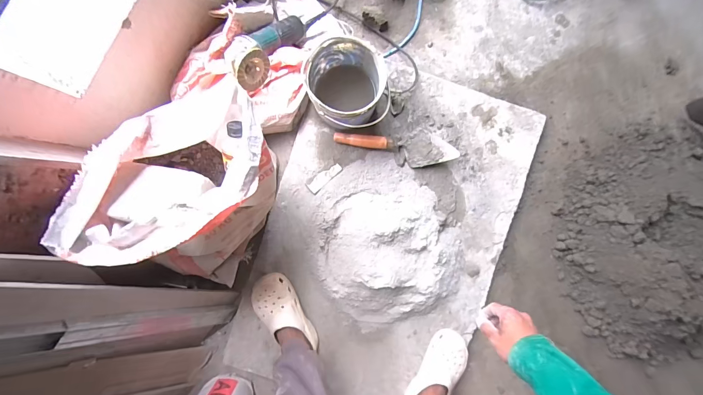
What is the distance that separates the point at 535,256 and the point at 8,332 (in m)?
1.130

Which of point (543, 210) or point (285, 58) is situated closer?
point (285, 58)

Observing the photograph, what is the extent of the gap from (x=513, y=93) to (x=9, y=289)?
113.1 cm

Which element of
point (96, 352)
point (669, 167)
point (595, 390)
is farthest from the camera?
point (669, 167)

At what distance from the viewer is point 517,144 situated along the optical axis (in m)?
0.909

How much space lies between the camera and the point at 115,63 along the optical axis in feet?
2.032

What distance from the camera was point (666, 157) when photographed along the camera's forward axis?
911 mm

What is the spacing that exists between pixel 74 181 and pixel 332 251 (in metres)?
0.552

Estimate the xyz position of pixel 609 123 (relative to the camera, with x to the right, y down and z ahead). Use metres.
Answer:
(0.737, -0.212, 0.927)

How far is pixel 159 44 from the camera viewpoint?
704 mm

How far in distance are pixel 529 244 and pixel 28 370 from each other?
1.126 meters

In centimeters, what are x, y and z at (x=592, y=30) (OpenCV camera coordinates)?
(68.6, -47.6, 92.4)

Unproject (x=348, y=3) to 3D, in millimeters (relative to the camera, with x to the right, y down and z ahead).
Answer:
(-8, -539, 903)

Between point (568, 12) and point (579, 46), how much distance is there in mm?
102

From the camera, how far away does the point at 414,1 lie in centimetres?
90.7

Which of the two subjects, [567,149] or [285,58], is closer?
[285,58]

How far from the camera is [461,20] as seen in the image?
3.007 ft

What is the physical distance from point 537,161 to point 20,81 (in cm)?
112.1

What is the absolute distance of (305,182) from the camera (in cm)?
87.7

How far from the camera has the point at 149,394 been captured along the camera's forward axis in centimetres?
79.9

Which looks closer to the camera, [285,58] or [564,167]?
[285,58]

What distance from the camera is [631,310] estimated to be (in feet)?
2.864

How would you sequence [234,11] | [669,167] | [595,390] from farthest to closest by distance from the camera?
[669,167], [234,11], [595,390]
